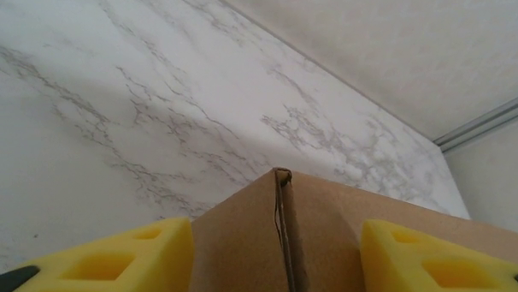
Which way and how far, on each of its three axes, should the hand travel to reach the box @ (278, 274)?
=> Right 1 mm / down 2 mm / back 11 mm.
